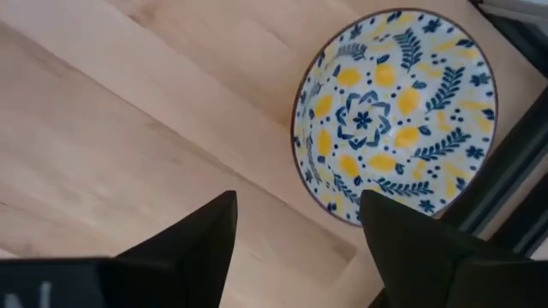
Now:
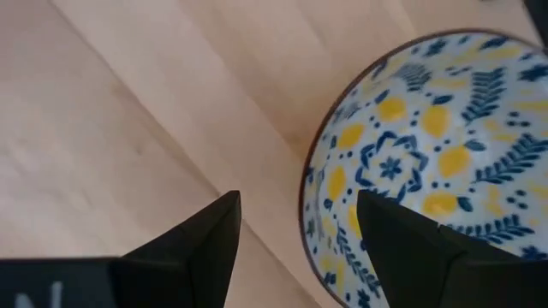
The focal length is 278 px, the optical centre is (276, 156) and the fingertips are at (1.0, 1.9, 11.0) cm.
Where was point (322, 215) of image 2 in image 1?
[318, 168]
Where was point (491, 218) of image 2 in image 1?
[443, 135]
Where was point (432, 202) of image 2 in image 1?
[401, 136]
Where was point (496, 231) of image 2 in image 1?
[448, 143]
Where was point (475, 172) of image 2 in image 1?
[425, 104]
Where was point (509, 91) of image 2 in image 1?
[424, 41]
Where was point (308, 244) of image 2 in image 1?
[309, 187]
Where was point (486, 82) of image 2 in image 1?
[406, 39]
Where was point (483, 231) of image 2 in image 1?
[440, 146]
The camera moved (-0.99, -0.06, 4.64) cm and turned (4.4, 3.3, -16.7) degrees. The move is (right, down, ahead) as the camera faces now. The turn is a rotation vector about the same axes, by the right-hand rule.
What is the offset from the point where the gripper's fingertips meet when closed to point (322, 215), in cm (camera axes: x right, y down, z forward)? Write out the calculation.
In image 1: (318, 168)
Lens distortion: small
Corrected for the turn = (318, 168) rotated by (-4.4, -3.3, 16.7) degrees = (294, 198)
Disparity in x = 294 − 322 = -28 px
Pixels from centre = 294 − 276 = 18 px
Depth = (focal length × move right − pixels from centre × move ahead) / disparity = (278 × (-0.99) − 18 × 4.64) / (-28) = (-275.22 − 83.52) / (-28) = -358.74 / (-28) = 12.8 cm
Right of the camera = (x − centre x) × depth / focal length = (322 − 276) × 12.8 / 278 = 2.1 cm
Down from the camera = (y − centre y) × depth / focal length = (215 − 156) × 12.8 / 278 = 2.7 cm
From the fingertips = (right, down, depth) − fingertips = (2.1, 2.7, 12.8) − (1.0, 1.9, 11.0) = (1.1, 0.8, 1.8) cm
Between the fingers? maybe
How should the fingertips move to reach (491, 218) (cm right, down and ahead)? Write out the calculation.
In image 1: (443, 135)
Lens distortion: small
Corrected for the turn = (443, 135) rotated by (-4.4, -3.3, 16.7) degrees = (419, 202)
Disparity in x = 419 − 491 = -72 px
Pixels from centre = 419 − 276 = 143 px
Depth = (focal length × move right − pixels from centre × move ahead) / disparity = (278 × (-0.99) − 143 × 4.64) / (-72) = (-275.22 − 663.52) / (-72) = -938.74 / (-72) = 13.0 cm
Right of the camera = (x − centre x) × depth / focal length = (491 − 276) × 13.0 / 278 = 10.1 cm
Down from the camera = (y − centre y) × depth / focal length = (218 − 156) × 13.0 / 278 = 2.9 cm
From the fingertips = (right, down, depth) − fingertips = (10.1, 2.9, 13.0) − (1.0, 1.9, 11.0) = (9.1, 1.0, 2.0) cm
Between the fingers? no
